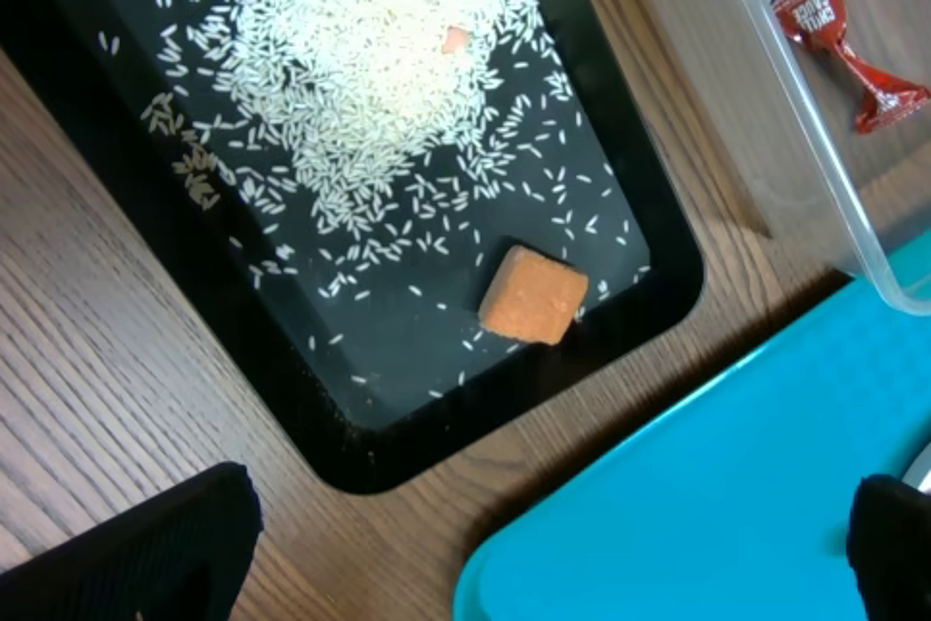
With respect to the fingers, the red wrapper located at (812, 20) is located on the right.
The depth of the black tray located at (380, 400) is 29.3 cm.
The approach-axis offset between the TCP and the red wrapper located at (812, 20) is 23.2 cm.
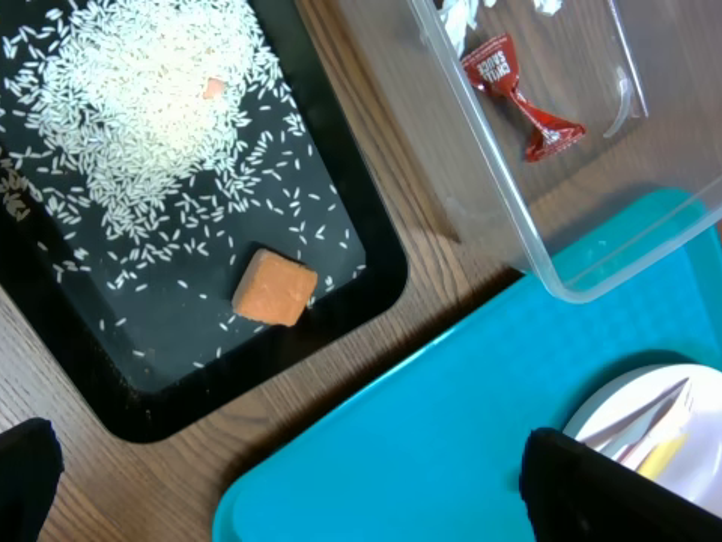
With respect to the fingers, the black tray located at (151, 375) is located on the left.
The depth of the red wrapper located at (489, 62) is 27.9 cm.
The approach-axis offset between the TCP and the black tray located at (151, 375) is 16.5 cm.
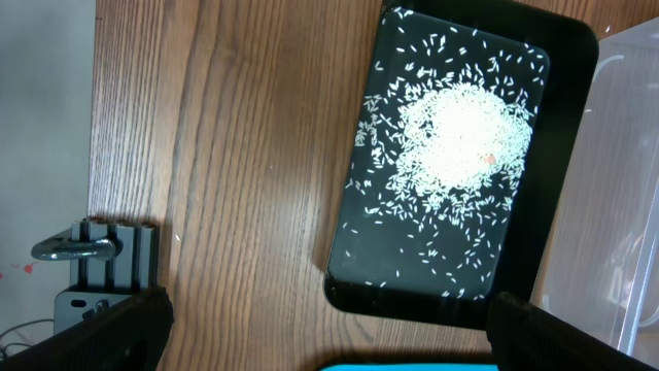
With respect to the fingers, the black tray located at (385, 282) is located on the right.
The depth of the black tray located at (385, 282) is 31.6 cm.
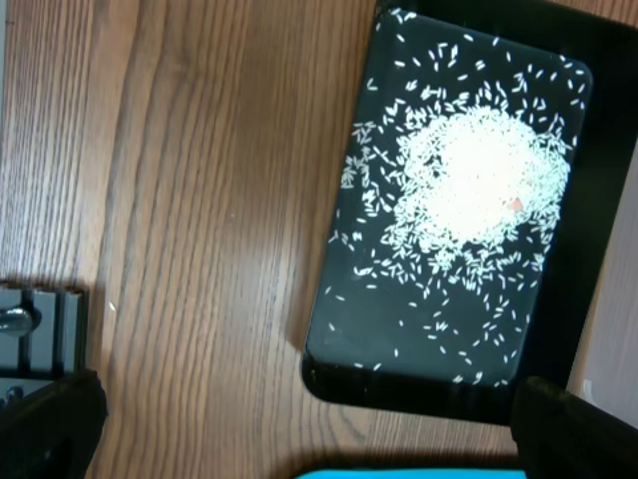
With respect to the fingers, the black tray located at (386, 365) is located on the right.
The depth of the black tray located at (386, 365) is 31.6 cm.
